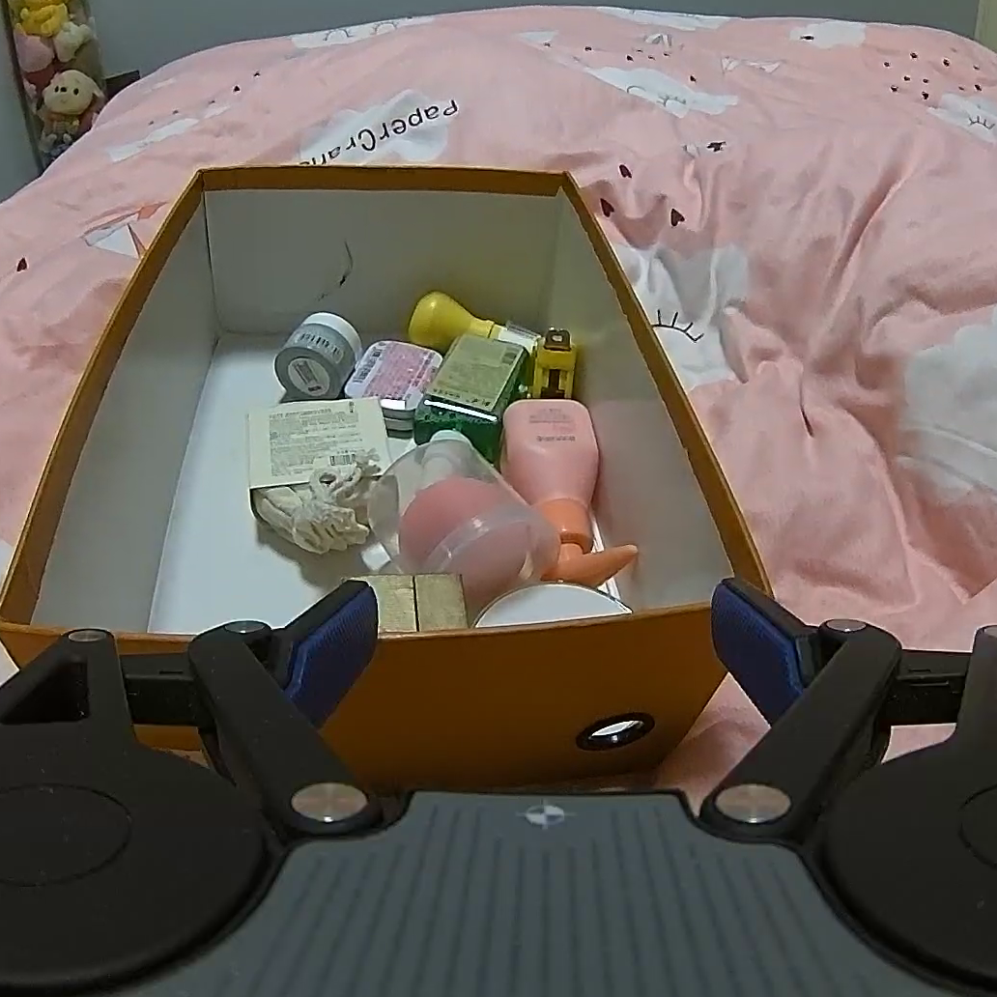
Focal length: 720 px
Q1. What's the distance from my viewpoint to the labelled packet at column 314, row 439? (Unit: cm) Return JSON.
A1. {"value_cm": 32.4}

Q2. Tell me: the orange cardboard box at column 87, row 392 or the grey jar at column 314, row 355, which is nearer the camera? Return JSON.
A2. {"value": "orange cardboard box"}

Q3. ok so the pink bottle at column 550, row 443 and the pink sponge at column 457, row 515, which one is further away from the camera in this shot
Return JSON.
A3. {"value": "pink bottle"}

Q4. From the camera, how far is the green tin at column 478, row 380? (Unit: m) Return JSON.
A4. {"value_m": 0.373}

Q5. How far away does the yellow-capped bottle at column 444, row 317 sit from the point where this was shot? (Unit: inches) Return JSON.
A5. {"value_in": 15.9}

